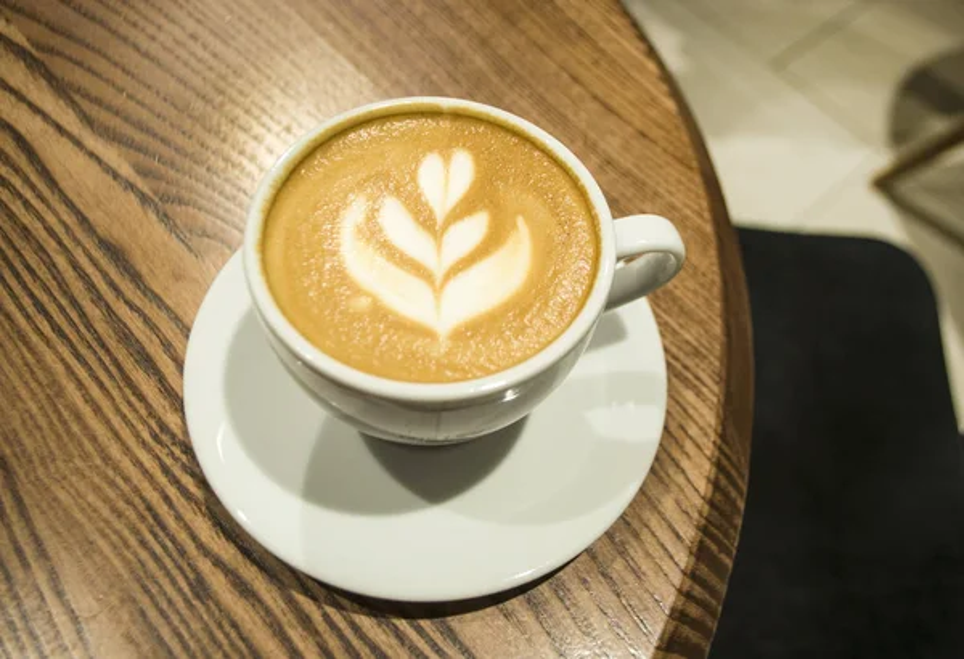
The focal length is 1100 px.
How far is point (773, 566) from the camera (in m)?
0.457
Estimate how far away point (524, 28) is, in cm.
45.2
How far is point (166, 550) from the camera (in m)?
0.333
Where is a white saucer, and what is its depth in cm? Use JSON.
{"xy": [421, 491], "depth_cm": 33.8}
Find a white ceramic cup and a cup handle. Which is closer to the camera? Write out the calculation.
White ceramic cup: pixel (471, 399), depth ≈ 29.9 cm
Cup handle: pixel (643, 257), depth ≈ 33.7 cm
Comparison: 29.9 < 33.7
Closer: white ceramic cup
